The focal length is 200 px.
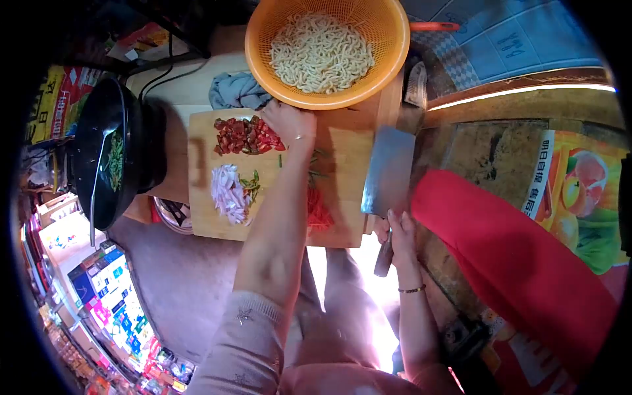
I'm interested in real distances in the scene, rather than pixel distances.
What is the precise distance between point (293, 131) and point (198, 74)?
0.367 meters

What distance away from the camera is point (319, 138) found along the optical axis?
41.8 centimetres

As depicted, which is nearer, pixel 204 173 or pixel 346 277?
pixel 204 173

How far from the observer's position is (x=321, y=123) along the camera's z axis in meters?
0.410

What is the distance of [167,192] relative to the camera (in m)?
0.450

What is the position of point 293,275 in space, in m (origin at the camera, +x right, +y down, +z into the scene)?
(-0.043, 0.087, 0.243)

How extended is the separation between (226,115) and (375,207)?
384 millimetres

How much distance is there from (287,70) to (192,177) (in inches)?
13.17

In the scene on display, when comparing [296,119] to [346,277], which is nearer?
[296,119]

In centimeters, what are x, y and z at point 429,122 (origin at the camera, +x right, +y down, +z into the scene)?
(38.3, -31.2, 64.6)

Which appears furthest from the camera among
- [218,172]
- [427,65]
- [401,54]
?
[427,65]

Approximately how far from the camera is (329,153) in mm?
423

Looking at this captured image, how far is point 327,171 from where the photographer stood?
43.2 cm

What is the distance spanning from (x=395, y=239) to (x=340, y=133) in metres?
0.245

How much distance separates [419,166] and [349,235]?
1.327 feet

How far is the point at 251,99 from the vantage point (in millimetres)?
365

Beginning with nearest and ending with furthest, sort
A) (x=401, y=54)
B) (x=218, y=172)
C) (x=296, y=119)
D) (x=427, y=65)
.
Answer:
(x=401, y=54), (x=296, y=119), (x=218, y=172), (x=427, y=65)

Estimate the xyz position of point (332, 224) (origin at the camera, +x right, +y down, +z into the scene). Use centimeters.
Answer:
(1.3, 4.1, 46.0)

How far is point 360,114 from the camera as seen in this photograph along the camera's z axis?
40.9 cm

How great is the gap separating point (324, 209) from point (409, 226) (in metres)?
0.185

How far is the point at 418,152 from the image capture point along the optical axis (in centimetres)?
68.9

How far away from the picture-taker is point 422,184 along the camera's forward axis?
390mm
